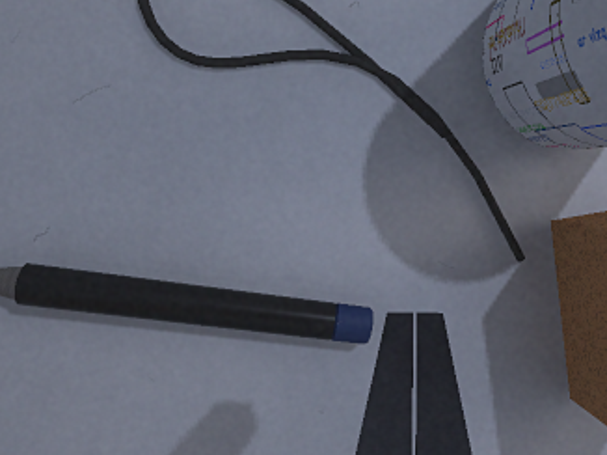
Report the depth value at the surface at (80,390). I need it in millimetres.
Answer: 235 mm.
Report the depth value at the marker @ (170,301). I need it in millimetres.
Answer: 220 mm.
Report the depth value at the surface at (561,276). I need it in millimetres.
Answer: 235 mm.
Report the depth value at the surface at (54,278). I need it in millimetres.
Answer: 219 mm.
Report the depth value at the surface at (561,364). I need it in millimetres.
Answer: 244 mm.
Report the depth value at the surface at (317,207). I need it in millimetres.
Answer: 234 mm.
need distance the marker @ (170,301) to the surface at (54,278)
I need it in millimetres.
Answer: 37 mm.
